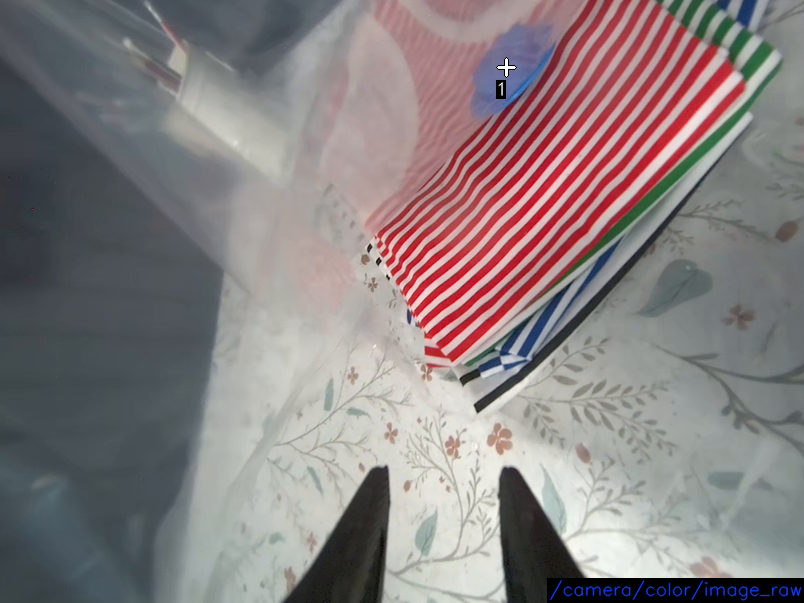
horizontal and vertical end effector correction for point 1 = 3.2 cm to the right / 10.8 cm up
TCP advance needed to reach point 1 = 16.5 cm
